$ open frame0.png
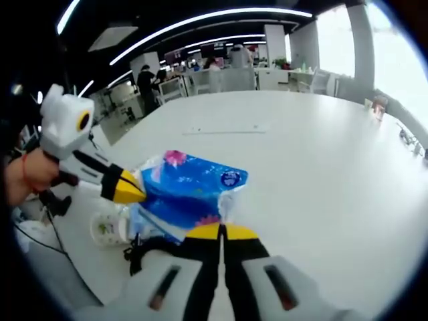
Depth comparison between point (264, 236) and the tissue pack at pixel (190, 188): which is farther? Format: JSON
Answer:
{"answer": "point (264, 236)"}
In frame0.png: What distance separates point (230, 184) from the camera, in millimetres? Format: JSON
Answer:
{"answer_mm": 155}
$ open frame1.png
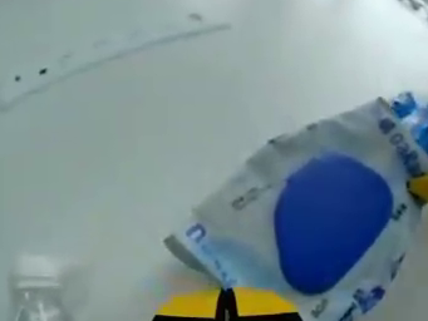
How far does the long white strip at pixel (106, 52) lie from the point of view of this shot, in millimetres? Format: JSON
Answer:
{"answer_mm": 258}
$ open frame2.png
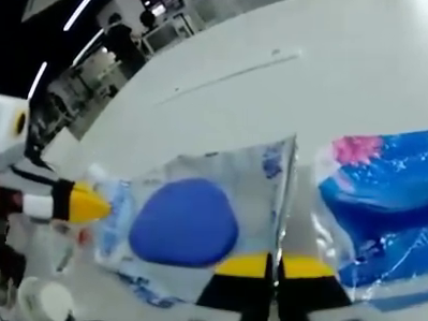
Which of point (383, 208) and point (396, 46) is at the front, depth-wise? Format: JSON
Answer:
{"answer": "point (383, 208)"}
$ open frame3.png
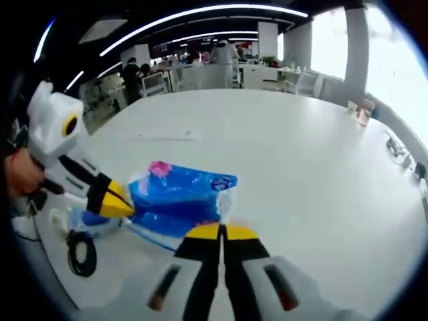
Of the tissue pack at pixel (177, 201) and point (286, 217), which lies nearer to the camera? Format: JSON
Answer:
{"answer": "tissue pack at pixel (177, 201)"}
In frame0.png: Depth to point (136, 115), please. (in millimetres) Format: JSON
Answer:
{"answer_mm": 3644}
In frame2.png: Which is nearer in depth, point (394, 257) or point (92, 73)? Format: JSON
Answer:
{"answer": "point (394, 257)"}
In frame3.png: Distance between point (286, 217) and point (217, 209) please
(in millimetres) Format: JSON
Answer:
{"answer_mm": 148}
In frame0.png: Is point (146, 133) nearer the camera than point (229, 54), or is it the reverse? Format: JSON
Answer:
{"answer": "point (146, 133)"}
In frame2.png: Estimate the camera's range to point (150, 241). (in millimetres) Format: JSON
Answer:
{"answer_mm": 178}
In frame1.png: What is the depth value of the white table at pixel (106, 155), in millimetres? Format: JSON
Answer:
{"answer_mm": 191}
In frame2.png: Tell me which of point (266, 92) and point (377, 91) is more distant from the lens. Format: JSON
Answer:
{"answer": "point (266, 92)"}
